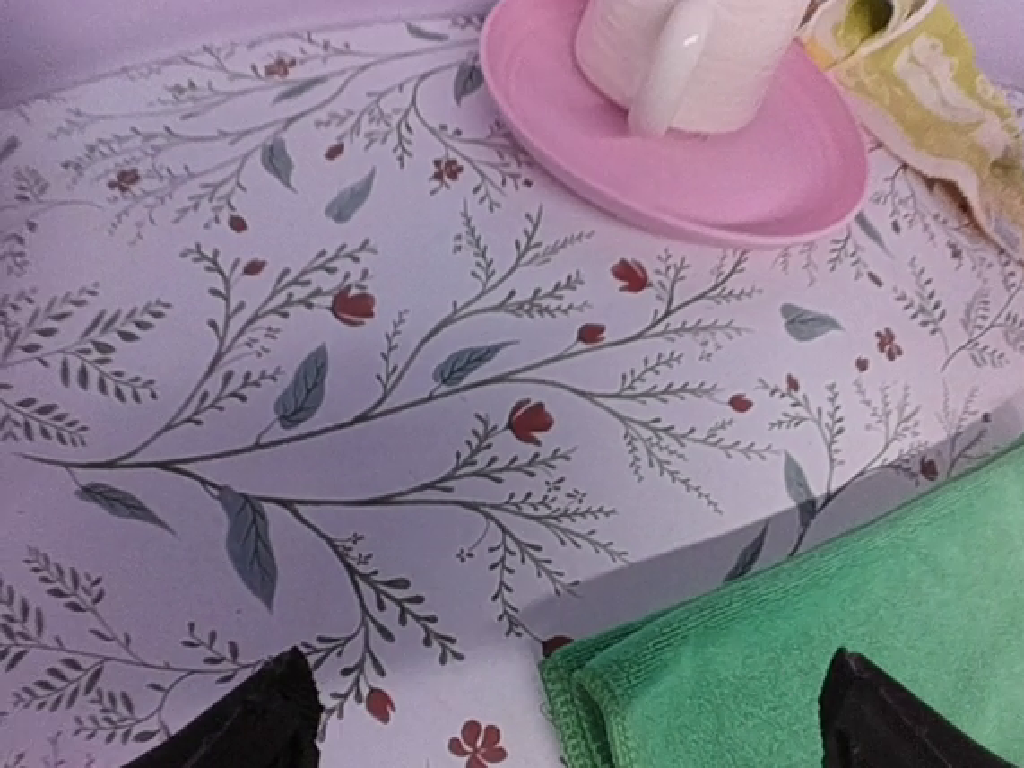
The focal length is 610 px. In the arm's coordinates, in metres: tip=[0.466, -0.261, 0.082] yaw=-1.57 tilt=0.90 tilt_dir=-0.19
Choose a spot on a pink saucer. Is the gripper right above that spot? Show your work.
Pink saucer: at (718, 162)
Spot straight below the gripper: (508, 676)
Gap right in the image ≈ 0.090 m
Gap up in the image ≈ 0.217 m
Image right, in the arm's axes = (cos(yaw), sin(yaw)) = (cos(-1.57), sin(-1.57)) = (0.001, -1.000)
Image up, in the arm's axes = (-sin(yaw), cos(yaw)) = (1.000, 0.001)
Move = gap right · image right + gap up · image up = 0.090 · (0.001, -1.000) + 0.217 · (1.000, 0.001) = (0.217, -0.090) m
New position = tip + move = (0.466, -0.261) + (0.217, -0.090) = (0.683, -0.351) m
Length of the move = √(0.217² + (-0.090)²) = 0.235 m
Lined up (within 0.02 m)? 0.235 ≥ 0.02, so no
